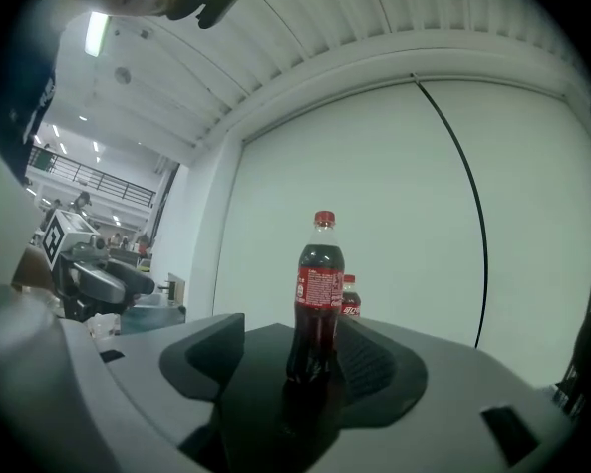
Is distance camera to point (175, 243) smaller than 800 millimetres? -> no
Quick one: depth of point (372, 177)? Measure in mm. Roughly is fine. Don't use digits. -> six hundred ninety-four millimetres
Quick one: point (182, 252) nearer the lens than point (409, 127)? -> no
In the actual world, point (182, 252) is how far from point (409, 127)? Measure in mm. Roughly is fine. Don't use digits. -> one thousand nine hundred seventy millimetres
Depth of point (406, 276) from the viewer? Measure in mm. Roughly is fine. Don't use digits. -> five hundred twenty-five millimetres
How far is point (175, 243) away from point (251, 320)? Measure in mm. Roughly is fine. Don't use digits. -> one thousand two hundred eighty-eight millimetres
